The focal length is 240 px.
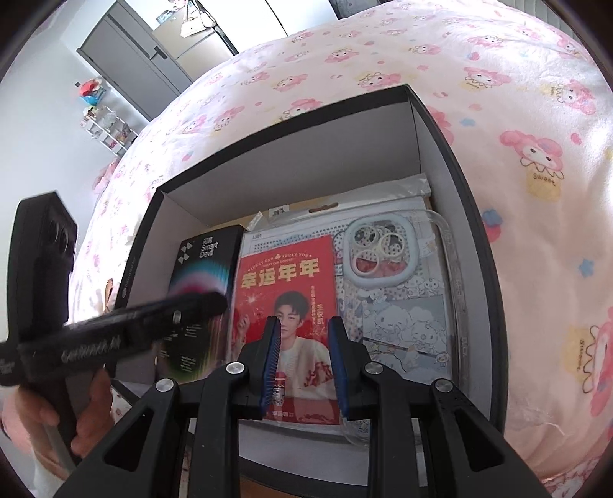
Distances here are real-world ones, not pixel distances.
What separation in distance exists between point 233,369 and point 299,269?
4.45 inches

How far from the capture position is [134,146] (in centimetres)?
86.5

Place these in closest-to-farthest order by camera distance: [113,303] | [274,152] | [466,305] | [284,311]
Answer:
[466,305]
[284,311]
[274,152]
[113,303]

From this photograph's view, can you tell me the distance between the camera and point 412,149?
17.9cm

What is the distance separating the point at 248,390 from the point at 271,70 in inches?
29.09

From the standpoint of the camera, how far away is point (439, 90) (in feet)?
0.803

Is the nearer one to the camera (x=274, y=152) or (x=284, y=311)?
(x=284, y=311)

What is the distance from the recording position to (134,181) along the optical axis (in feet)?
1.908

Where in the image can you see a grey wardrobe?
[133,50]

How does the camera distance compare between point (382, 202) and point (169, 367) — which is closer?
point (382, 202)

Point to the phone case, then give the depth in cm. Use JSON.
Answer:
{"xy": [398, 284], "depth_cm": 14.3}

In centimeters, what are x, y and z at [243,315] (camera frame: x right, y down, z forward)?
(-4.9, 4.4, 18.9)

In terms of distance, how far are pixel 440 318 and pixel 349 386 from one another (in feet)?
0.268

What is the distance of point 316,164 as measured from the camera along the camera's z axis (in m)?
0.205

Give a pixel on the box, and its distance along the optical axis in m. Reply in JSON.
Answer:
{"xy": [471, 215], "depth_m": 0.084}

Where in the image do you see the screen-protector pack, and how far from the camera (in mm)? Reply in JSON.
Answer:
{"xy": [202, 268], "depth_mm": 240}

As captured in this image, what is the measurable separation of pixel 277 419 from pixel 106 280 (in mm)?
540

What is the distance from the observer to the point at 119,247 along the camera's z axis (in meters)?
0.440

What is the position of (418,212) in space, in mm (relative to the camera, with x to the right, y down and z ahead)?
(87, -38, 161)

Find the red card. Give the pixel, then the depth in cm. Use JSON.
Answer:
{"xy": [283, 303], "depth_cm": 17.6}

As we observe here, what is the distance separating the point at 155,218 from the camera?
0.250 metres

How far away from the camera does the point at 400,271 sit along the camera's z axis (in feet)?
0.481
